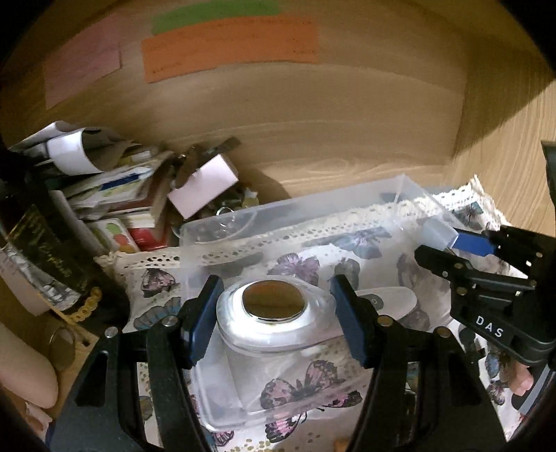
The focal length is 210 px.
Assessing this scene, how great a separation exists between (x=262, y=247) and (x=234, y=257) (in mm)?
35

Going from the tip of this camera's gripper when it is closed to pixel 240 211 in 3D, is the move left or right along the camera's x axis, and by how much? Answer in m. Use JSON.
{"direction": "left", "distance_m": 0.032}

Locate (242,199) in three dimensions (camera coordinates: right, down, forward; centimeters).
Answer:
(-4.0, -2.9, 24.3)

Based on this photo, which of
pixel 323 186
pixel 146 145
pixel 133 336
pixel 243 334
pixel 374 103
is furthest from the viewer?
pixel 323 186

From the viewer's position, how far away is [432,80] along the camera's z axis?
0.706 ft

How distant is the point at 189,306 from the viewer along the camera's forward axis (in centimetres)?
8.5

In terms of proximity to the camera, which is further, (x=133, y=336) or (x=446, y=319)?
(x=446, y=319)

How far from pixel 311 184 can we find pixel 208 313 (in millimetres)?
261

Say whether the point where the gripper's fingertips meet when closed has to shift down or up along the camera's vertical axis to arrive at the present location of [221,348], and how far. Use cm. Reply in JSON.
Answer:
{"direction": "down", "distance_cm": 7.1}

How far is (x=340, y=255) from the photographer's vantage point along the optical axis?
23.5 cm

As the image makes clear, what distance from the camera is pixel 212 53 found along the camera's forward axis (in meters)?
0.17

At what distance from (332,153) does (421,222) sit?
155mm

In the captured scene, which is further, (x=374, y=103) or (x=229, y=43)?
(x=374, y=103)

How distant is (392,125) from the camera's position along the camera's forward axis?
0.27 meters

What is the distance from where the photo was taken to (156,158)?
178mm

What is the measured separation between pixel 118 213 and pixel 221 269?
0.396 ft

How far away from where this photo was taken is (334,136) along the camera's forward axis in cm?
26.9

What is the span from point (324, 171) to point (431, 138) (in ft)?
0.74

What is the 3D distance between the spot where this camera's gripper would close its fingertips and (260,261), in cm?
10.2

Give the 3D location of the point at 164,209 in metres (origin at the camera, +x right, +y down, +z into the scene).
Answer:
(-0.118, -0.017, 0.202)

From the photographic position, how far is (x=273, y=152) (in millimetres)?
271

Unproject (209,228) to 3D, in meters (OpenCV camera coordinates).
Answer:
(-0.061, 0.003, 0.184)

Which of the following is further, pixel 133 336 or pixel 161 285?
pixel 161 285

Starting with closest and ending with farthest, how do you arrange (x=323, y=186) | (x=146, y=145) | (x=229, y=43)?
(x=229, y=43)
(x=146, y=145)
(x=323, y=186)

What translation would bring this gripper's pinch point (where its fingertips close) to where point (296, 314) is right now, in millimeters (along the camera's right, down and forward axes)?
(10, 8, -35)

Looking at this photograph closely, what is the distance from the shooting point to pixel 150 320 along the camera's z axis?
167 mm

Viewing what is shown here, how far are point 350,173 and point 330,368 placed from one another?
271 millimetres
